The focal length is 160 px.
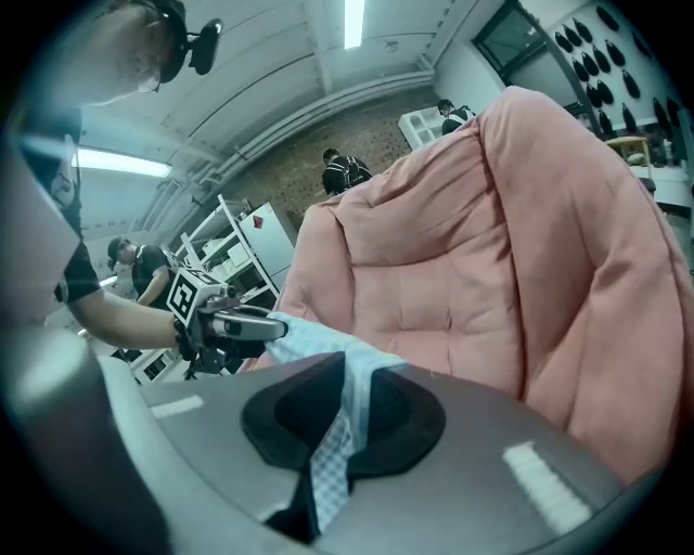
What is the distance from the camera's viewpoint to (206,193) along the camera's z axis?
2.197 meters

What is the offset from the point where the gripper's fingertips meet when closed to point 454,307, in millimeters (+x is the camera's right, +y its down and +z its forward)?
(184, 7, 140)

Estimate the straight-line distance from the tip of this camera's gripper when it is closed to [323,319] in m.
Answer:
0.295

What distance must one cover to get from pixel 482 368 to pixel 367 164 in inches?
111.76

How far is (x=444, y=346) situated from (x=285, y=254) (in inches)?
82.75

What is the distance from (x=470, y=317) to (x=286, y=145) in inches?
125.55

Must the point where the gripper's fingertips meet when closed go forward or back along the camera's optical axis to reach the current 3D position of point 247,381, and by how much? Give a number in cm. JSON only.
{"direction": "back", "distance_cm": 5.0}

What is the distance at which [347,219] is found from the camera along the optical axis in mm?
405

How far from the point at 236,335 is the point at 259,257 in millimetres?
2179

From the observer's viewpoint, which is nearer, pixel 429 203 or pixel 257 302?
pixel 429 203

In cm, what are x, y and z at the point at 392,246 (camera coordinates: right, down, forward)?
(8.9, -5.4, 34.0)

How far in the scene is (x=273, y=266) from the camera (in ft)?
6.861

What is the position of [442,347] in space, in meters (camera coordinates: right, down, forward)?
(0.168, 0.137, 0.258)

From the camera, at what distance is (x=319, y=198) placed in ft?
8.108

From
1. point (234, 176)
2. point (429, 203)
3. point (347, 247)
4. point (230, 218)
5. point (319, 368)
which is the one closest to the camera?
point (319, 368)

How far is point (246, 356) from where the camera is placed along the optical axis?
21.2 cm

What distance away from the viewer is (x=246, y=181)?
2.348m

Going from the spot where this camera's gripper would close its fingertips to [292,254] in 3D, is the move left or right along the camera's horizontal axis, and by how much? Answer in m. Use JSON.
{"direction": "left", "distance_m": 0.755}

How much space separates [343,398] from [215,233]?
3355 millimetres

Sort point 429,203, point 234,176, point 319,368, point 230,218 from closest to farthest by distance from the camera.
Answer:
1. point 319,368
2. point 429,203
3. point 230,218
4. point 234,176

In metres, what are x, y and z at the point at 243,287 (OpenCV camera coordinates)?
(-1.881, 0.279, 2.563)

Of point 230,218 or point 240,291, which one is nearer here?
point 230,218

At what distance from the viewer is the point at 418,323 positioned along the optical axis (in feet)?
1.004

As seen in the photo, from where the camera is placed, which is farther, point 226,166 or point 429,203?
point 226,166

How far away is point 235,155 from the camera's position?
6.235 feet

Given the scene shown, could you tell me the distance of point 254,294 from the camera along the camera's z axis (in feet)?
7.055

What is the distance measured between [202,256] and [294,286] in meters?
3.005
